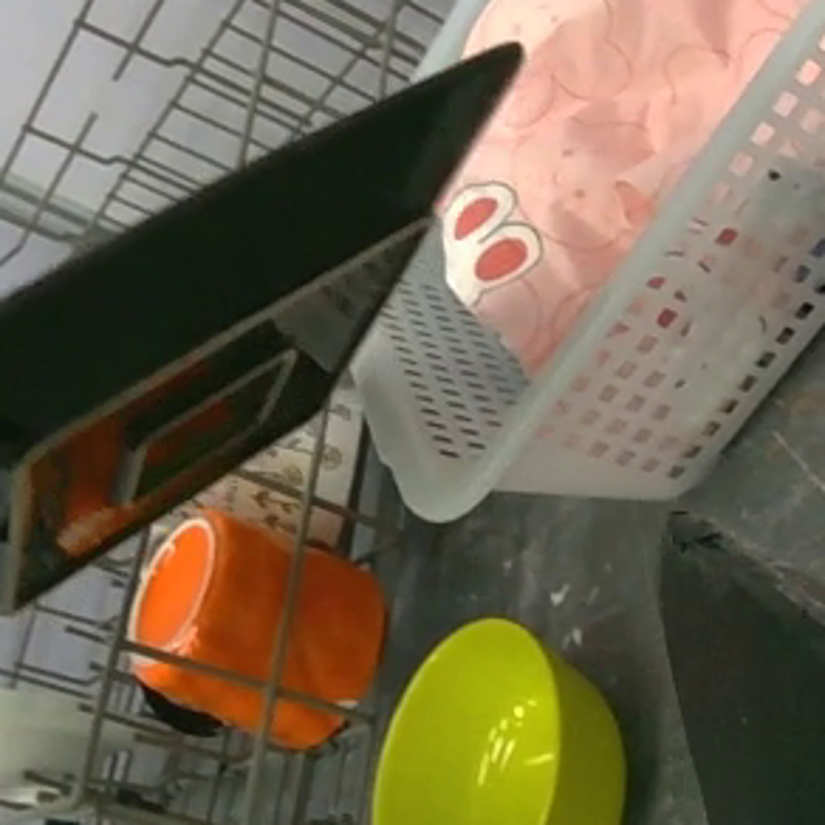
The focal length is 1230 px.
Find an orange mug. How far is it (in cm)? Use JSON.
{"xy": [207, 611], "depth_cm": 51.0}
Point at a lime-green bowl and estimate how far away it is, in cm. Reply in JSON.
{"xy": [498, 795], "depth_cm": 47.6}
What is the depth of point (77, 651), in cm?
93.6
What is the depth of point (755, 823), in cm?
11.7
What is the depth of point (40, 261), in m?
1.060
